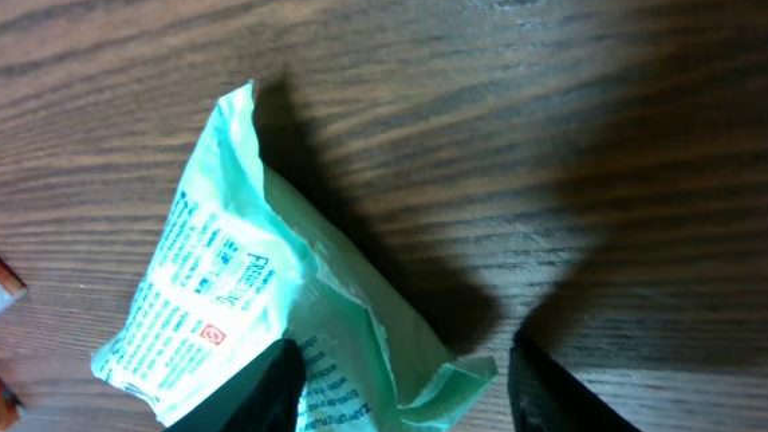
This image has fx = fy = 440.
- Please tell me how far I should go up or down in the gripper's frame to center on the green packet @ (259, 278). Use inches.
- up 0.7 in
- Operator check: the small red packet @ (8, 295) left or right of TCP?
- left
- From the jaws, how far left or right is the green packet @ (259, 278)? Use inches.
- left 1.3 in
